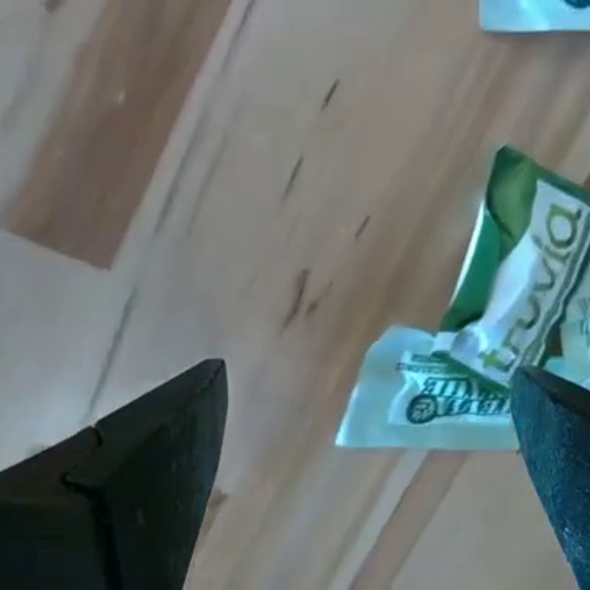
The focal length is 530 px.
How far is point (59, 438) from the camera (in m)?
0.110
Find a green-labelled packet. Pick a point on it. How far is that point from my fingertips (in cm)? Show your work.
Where the fingertips would meet: at (379, 393), depth ≈ 11.0 cm
Green-labelled packet: at (543, 215), depth ≈ 11.8 cm
Forward = object depth − fingertip depth = 11.8 − 11.0 = 0.8 cm
Right of the fingertips ≈ 3.7 cm
Down from the fingertips ≈ -3.8 cm
Distance = √(forward² + right² + down²) = √(0.8² + 3.7² + (-3.8)²) = 5.4 cm
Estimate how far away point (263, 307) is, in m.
0.114
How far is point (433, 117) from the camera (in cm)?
11.1
